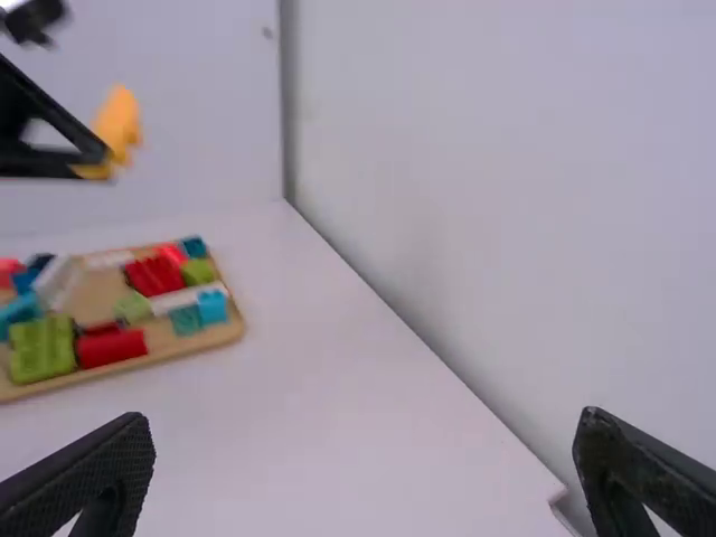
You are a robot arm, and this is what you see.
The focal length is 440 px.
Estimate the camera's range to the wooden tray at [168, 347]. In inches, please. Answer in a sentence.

The wooden tray at [168, 347] has a depth from the camera of 20.1 in.

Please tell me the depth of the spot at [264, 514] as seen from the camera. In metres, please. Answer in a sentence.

In camera coordinates, the spot at [264, 514] has a depth of 0.358 m.

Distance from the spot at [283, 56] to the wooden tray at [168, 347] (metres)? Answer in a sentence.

Measured in 3D, the distance from the wooden tray at [168, 347] to the spot at [283, 56] is 0.574 m.

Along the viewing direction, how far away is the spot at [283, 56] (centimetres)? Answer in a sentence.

Along the camera's viewing axis, the spot at [283, 56] is 80.4 cm out.

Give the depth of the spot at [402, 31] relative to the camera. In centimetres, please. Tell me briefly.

The depth of the spot at [402, 31] is 52.2 cm.

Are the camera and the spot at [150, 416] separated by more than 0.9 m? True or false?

False.

